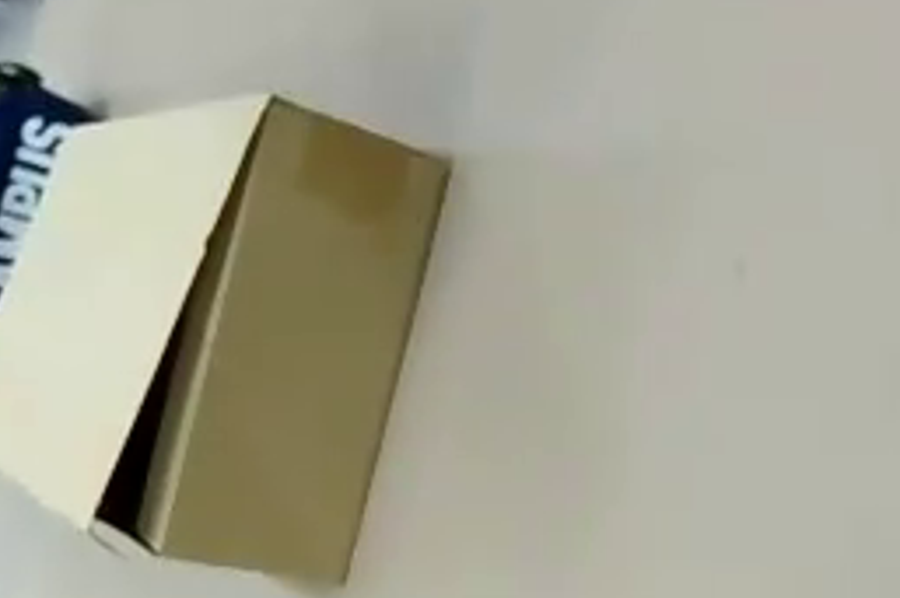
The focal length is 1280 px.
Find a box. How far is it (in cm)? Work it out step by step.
Position in the image: (183, 379)
Endpoints: (135, 545), (249, 98)
Size in the image = √((249 − 135)² + (545 − 98)²) = 461 px
Physical size ≈ 18.2 cm
Depth = focal length × physical size / size in the image = 1280 × 18.2 / 461 = 50.5 cm
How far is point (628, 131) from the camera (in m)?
0.43
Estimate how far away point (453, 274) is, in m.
0.50
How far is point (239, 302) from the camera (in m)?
0.48
